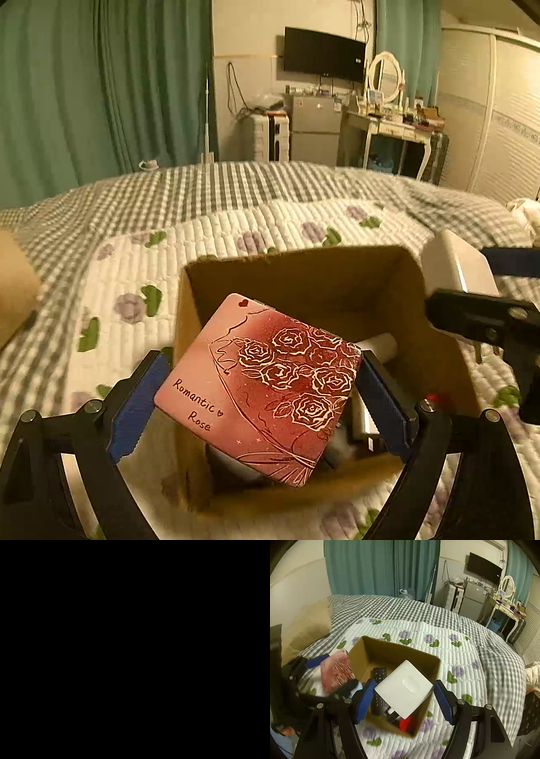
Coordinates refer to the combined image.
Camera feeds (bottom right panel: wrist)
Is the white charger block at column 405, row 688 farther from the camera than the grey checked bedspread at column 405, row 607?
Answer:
no
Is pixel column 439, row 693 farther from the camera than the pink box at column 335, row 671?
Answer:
no
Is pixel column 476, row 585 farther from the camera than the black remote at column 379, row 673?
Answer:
yes
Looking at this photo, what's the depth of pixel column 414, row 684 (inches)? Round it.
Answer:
4
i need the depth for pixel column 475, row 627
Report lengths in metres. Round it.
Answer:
0.45
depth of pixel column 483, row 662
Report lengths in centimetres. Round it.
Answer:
28
